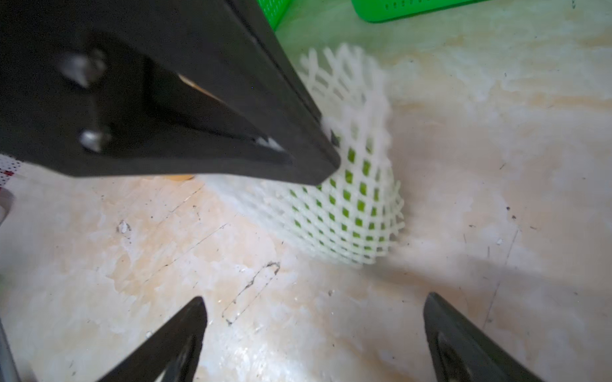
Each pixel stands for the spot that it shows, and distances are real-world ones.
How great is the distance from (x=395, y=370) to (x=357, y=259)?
0.058 metres

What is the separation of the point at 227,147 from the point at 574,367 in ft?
0.581

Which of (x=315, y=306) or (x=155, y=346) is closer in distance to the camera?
(x=155, y=346)

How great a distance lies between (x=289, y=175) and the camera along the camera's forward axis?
7.9cm

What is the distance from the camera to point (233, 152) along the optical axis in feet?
0.238

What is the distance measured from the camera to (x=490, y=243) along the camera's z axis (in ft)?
0.429

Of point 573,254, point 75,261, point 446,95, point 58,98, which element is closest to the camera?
point 58,98

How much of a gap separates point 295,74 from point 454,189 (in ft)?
0.450

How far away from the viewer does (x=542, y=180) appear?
13.2 centimetres

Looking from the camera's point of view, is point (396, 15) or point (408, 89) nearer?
point (408, 89)

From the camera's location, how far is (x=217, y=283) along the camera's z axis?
0.620 ft

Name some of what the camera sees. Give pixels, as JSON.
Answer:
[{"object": "foam net", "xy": [351, 203]}]

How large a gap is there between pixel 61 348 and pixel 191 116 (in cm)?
29.6

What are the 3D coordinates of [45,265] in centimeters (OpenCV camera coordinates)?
(-32.5, 8.6, 28.8)

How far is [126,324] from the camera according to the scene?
20.7 cm

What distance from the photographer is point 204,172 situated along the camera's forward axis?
0.074 meters

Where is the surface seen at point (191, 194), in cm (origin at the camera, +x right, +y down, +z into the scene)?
(-12.2, 0.3, 24.1)

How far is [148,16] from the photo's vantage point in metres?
0.037
